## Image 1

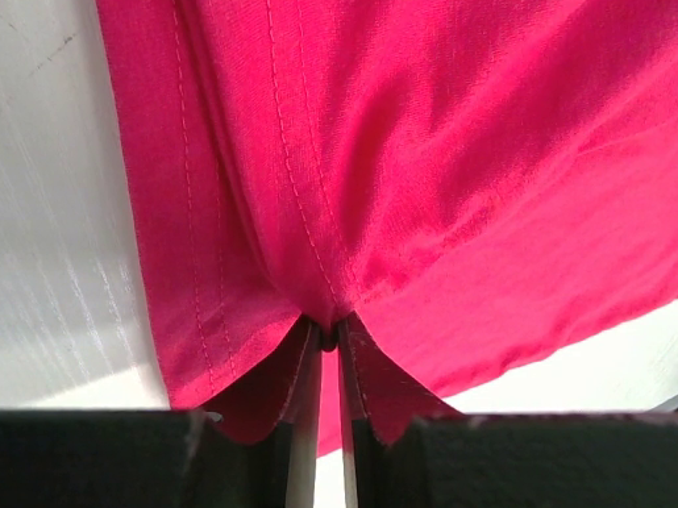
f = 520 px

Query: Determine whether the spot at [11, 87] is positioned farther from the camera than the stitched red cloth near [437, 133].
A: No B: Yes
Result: A
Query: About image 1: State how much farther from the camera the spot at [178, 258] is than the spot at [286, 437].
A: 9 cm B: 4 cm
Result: B
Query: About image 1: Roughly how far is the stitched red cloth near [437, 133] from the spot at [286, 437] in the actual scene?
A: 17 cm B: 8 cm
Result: B
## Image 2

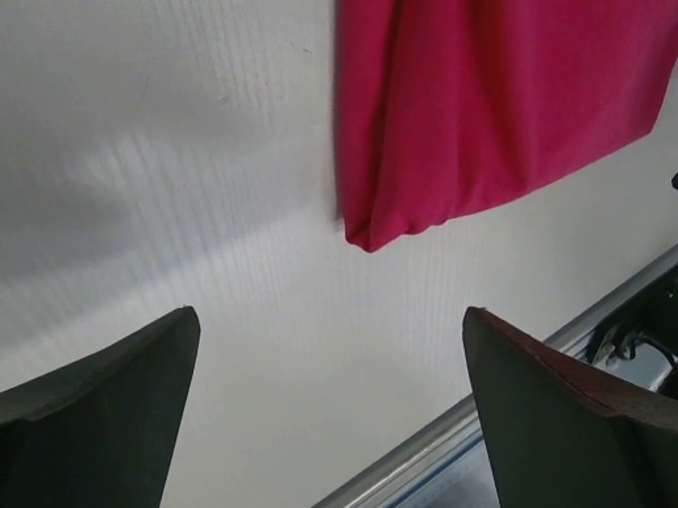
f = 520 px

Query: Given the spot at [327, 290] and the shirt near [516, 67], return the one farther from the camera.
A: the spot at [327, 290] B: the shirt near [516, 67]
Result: A
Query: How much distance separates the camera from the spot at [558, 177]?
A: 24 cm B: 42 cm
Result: A
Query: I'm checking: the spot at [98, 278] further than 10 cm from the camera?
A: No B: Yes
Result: B
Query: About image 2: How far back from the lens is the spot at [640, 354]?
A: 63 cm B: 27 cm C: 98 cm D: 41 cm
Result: A
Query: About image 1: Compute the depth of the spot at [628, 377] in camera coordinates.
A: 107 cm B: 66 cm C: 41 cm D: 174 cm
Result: C
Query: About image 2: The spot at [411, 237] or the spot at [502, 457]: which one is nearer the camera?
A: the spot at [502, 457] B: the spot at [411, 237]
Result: A
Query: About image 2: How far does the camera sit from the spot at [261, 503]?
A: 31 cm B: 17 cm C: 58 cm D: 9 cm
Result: A
